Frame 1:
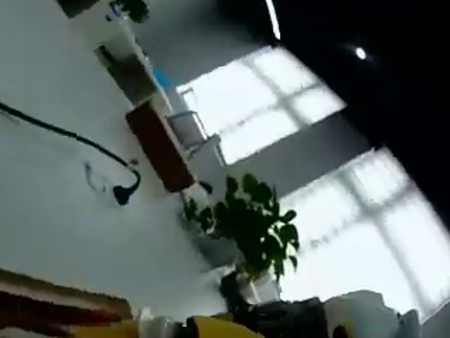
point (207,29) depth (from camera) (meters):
4.41
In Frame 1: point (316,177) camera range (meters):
2.90
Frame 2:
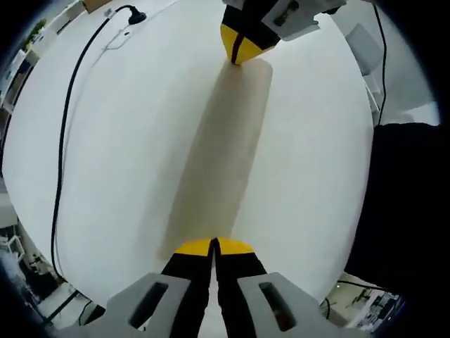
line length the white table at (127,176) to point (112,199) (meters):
0.03
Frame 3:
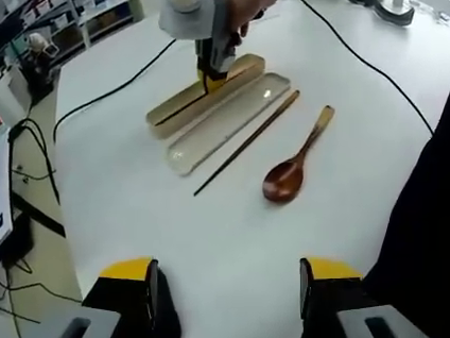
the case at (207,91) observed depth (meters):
0.35
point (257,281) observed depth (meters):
0.20
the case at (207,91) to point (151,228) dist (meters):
0.23
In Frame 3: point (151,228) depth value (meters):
0.25
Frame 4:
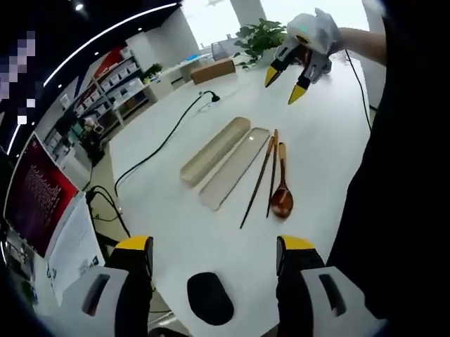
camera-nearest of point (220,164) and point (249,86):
point (220,164)
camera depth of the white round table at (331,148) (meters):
0.28
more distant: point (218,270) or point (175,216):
point (175,216)
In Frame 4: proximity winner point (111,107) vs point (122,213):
point (122,213)
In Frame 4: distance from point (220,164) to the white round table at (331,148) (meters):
0.27
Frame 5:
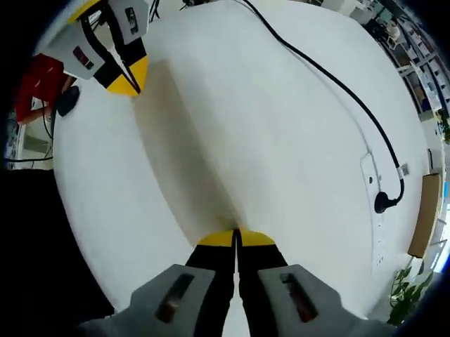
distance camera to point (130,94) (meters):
0.12
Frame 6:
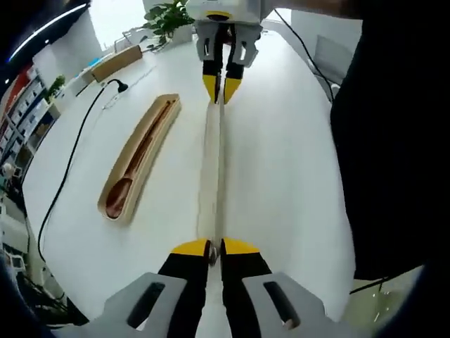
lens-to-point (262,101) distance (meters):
0.26
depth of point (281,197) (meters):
0.16
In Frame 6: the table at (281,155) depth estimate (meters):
0.19
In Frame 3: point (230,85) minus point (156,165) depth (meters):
0.05
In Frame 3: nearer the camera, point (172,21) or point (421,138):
point (172,21)
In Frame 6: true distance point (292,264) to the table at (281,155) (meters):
0.14
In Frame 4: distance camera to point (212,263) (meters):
0.22
